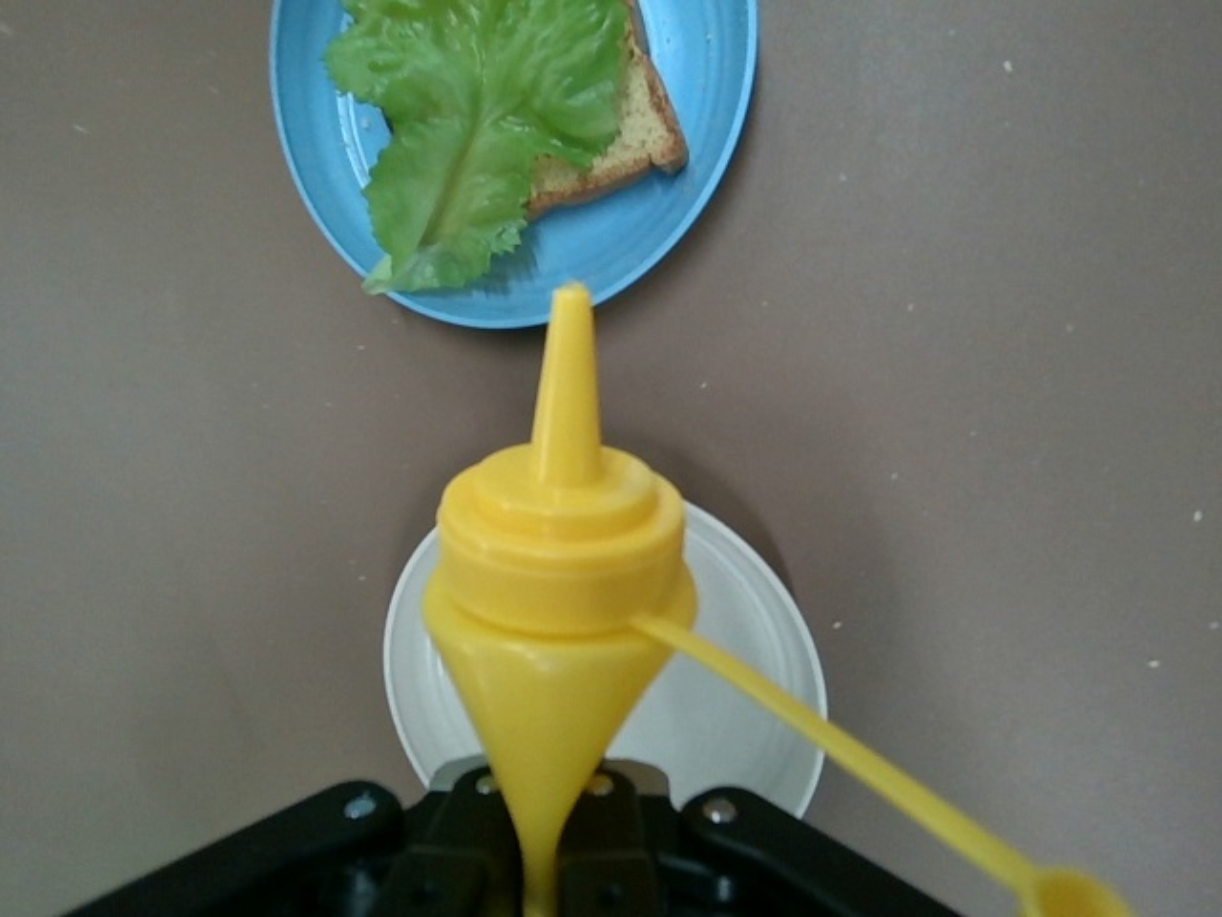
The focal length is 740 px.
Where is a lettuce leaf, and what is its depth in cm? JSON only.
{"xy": [485, 86], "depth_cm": 27.5}
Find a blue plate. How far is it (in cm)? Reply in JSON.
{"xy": [604, 243], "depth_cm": 29.3}
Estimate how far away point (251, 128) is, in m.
0.344
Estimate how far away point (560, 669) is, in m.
0.102
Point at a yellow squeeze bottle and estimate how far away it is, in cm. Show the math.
Position in the image: (558, 530)
Edge pixels: (439, 546), (667, 654)
Size in pixels = √((667 - 439)² + (654 - 546)²) = 252 px
Physical size ≈ 3.7 cm
Depth = focal length · physical size / size in pixels = 740 · 3.7 / 252 = 10.9 cm
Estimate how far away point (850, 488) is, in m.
0.295
